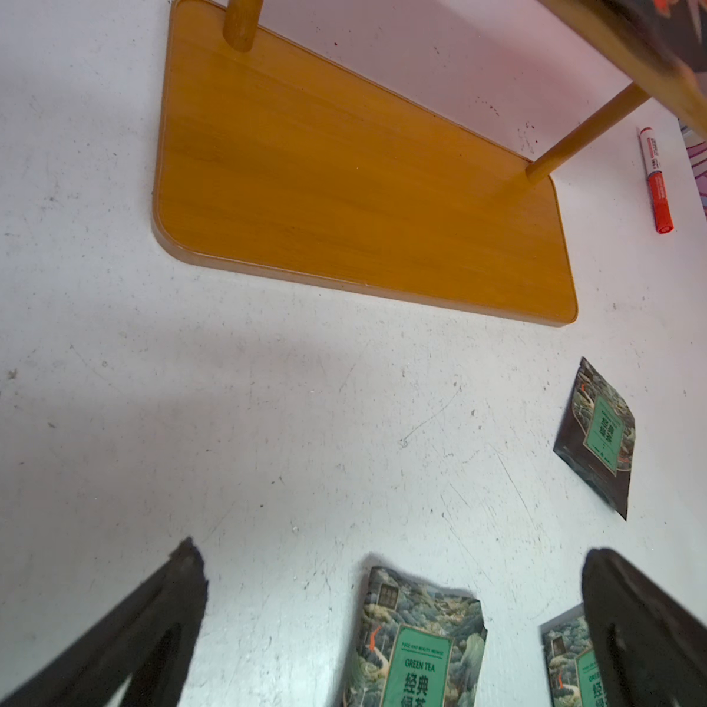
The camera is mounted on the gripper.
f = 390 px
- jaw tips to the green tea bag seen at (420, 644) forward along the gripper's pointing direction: 43 millimetres
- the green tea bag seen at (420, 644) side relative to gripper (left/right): right
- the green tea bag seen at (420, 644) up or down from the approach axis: down
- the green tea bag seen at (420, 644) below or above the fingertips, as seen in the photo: below
